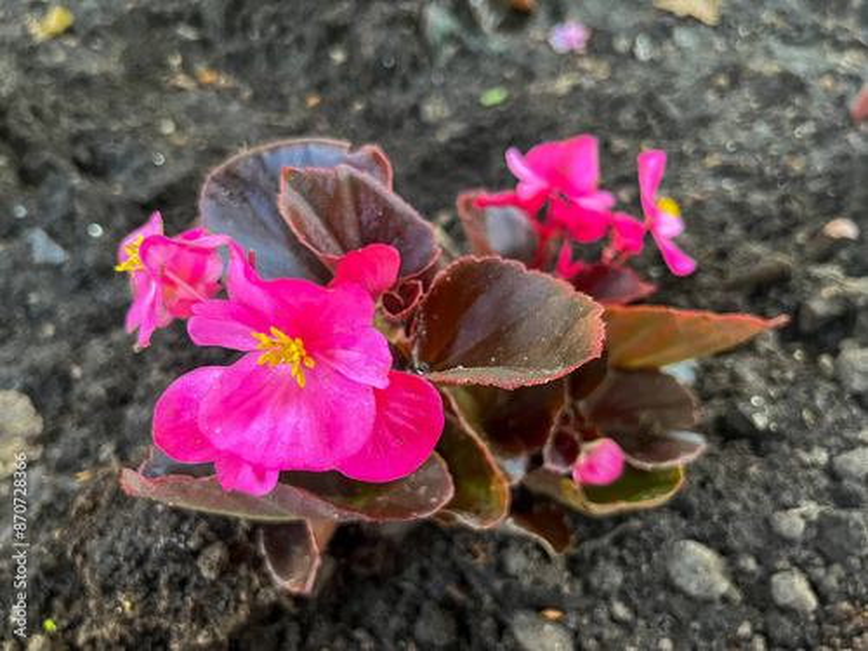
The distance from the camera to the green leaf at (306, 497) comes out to 180 mm.
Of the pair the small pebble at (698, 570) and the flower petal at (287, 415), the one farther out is the small pebble.
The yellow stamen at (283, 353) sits 165 mm from the camera.
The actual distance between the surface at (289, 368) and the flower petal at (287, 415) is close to 7 mm.
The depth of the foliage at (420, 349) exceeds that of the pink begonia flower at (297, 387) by 33 mm.
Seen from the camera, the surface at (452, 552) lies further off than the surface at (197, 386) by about 52 mm.
